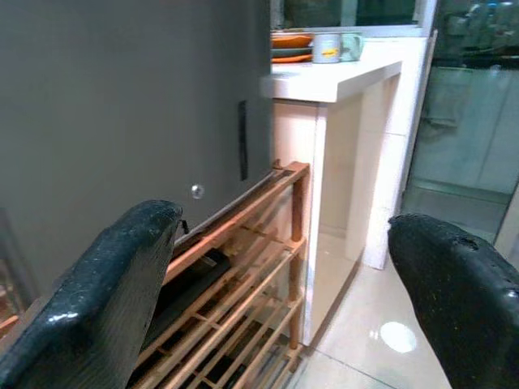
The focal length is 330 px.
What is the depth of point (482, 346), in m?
0.065
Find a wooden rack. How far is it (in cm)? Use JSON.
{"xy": [177, 360], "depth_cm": 46.1}
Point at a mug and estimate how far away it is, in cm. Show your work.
Pixel: (352, 40)
Edges: (340, 46), (362, 47)
Size in pixels = √((362 - 340)² + (47 - 46)²) = 22 px
True size ≈ 6.3 cm
Depth = focal length · true size / size in pixels = 330 · 6.3 / 22 = 94.5 cm
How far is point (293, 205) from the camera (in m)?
0.693
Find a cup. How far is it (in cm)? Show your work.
Pixel: (327, 44)
Edges: (313, 48), (340, 48)
Size in pixels = 340 - 313 = 27 px
True size ≈ 7.5 cm
Depth = focal length · true size / size in pixels = 330 · 7.5 / 27 = 91.7 cm
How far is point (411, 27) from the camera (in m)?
1.000
